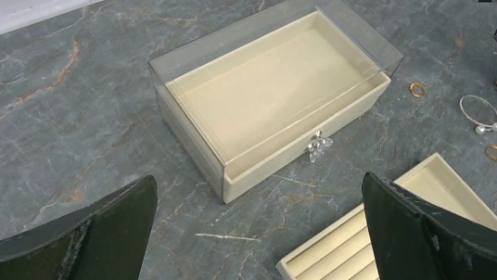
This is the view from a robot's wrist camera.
Which way, right or left, is the correct direction to pan the camera to centre the beige tray at (332,276)?

right

If the goal is to get the beige tray at (332,276) nearer the photo's vertical midline, should I tap its right or left side?

right

